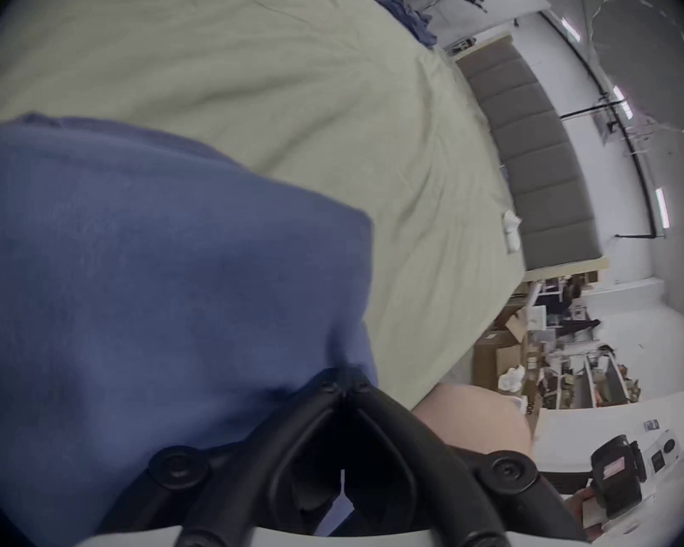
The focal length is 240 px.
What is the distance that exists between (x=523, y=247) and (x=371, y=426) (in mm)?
1058

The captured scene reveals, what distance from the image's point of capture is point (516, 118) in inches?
28.07

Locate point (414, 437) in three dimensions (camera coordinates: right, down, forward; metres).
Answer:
(0.022, 0.051, 0.061)

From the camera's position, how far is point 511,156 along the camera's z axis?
77.5 centimetres

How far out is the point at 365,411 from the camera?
0.244 ft

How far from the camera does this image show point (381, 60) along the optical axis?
231mm

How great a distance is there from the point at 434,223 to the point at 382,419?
0.772 feet

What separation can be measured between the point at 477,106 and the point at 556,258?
749 millimetres

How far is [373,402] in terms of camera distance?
78mm

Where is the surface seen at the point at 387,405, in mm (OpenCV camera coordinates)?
(16, 47, 76)

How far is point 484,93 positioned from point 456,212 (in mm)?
1032

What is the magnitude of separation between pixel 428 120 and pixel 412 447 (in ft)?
1.27

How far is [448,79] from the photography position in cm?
53.6

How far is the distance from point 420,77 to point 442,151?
7.00 inches

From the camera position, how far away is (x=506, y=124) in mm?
752

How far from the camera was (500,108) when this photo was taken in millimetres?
750

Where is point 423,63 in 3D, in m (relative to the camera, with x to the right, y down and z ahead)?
(0.183, -0.476, 0.384)

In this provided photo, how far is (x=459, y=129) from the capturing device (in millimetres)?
421
